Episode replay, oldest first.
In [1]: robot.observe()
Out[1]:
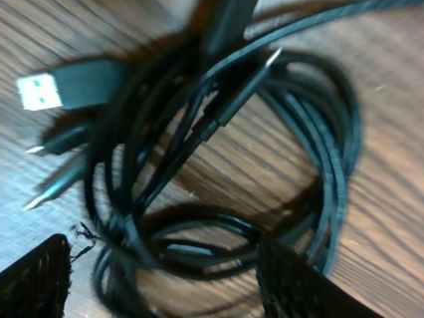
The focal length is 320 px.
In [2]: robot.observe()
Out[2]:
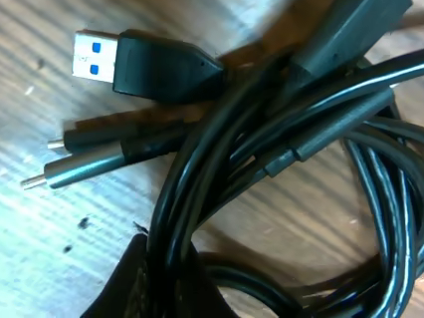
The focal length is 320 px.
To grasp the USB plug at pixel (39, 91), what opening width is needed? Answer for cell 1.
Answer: Somewhere near 1.7cm.
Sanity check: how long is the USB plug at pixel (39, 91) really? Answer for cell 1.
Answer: Somewhere around 4.3cm.
